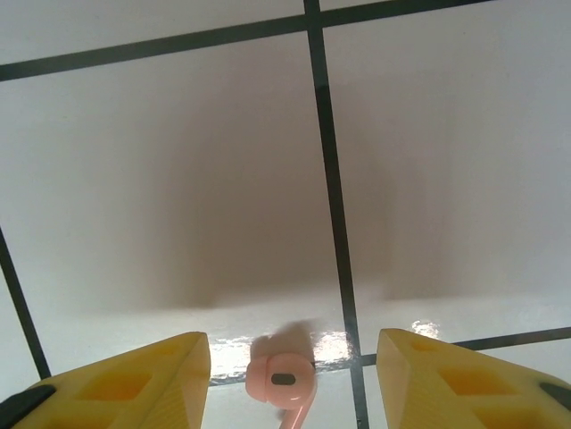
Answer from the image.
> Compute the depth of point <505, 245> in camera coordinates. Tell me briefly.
The camera is separated from point <505, 245> by 0.103 m.
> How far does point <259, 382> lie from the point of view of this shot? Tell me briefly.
Point <259, 382> lies at roughly 0.106 m from the camera.
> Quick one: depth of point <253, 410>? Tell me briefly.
The distance between the lens and point <253, 410> is 0.116 m.
